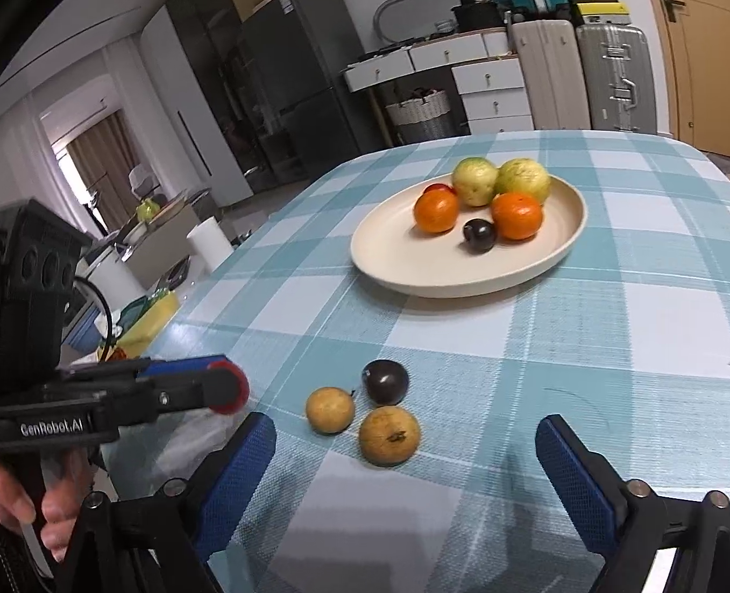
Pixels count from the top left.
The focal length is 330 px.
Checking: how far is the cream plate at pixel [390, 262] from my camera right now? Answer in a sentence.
It's about 27.6 centimeters away.

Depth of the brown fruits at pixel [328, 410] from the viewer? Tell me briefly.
About 16.1 centimeters from the camera.

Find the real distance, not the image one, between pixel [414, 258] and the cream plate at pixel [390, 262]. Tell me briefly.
roughly 2.0 centimeters

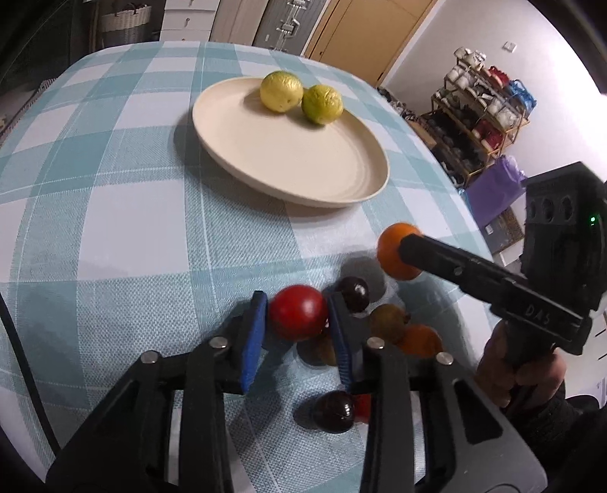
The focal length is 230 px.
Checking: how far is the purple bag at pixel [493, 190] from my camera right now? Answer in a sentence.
It's about 104.1 centimeters away.

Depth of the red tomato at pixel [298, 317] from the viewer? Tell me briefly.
About 10.8 centimeters from the camera.

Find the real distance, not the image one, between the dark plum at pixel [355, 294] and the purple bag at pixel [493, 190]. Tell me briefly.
roughly 151.9 centimeters

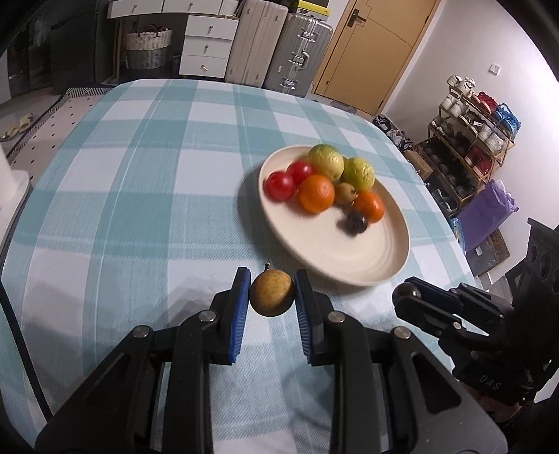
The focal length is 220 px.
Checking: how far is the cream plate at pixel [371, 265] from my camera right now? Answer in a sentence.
It's about 22.7 centimeters away.

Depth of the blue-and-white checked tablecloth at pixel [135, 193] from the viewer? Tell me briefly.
About 18.5 centimeters from the camera.

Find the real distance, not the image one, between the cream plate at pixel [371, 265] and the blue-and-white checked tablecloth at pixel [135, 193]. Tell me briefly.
roughly 26.0 centimeters

